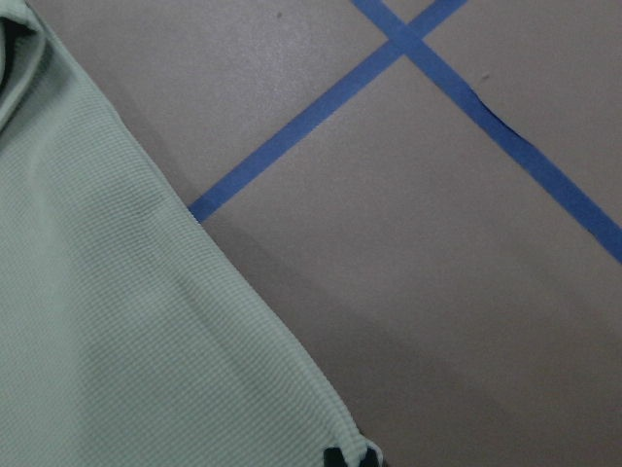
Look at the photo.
The z-distance from the camera to the point at 96,393 is 181 mm.
The straight-line distance between the point at 485,111 and the point at 343,45 is 71 mm.
Of the two, the point at 343,45 and the point at 573,184, the farther is the point at 343,45.
